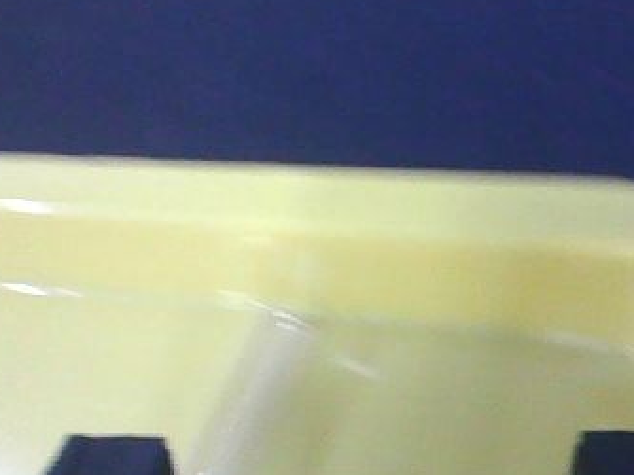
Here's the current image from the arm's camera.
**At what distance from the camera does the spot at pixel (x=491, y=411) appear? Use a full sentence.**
The depth at the spot at pixel (x=491, y=411) is 20.0 centimetres.

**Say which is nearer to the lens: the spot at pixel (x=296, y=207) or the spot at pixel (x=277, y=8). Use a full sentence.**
Looking at the spot at pixel (x=296, y=207) and the spot at pixel (x=277, y=8), the camera sits closer to the spot at pixel (x=296, y=207).

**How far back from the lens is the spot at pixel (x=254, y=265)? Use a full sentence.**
From the viewpoint of this photo, the spot at pixel (x=254, y=265) is 21.6 centimetres away.

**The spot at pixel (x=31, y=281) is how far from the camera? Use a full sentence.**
The range from the camera to the spot at pixel (x=31, y=281) is 26.1 centimetres.

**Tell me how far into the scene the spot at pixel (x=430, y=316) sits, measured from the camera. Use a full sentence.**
The distance from the camera to the spot at pixel (x=430, y=316) comes out to 20.7 centimetres.

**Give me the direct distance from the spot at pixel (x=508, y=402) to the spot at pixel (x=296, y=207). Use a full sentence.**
The segment joining the spot at pixel (x=508, y=402) and the spot at pixel (x=296, y=207) has a length of 6.2 centimetres.

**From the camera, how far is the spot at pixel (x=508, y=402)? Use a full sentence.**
From the lens, the spot at pixel (x=508, y=402) is about 20.0 centimetres away.

